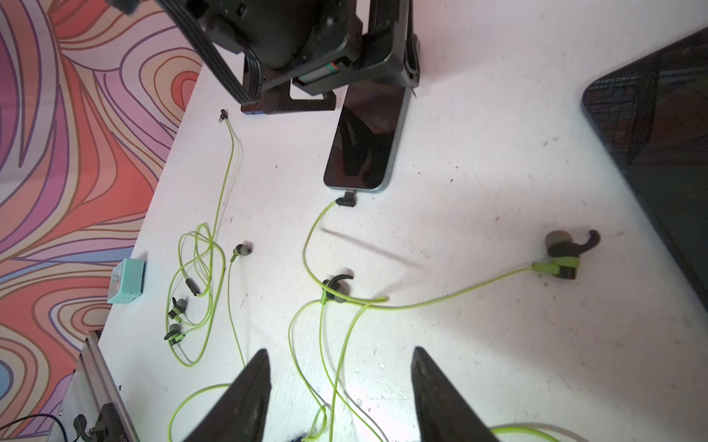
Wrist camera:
Prompt: How far should the end effector advance along its axis to be level with the rubbery dark earbud?
Response: Around 4.2 in

Prompt: How far does the arm still need to advance before the fingertips are even with the angled dark plug?
Response: Around 6.2 in

Prompt: how far sideways is the rubbery dark earbud from the tool tip
Response: 0.2 in to the left

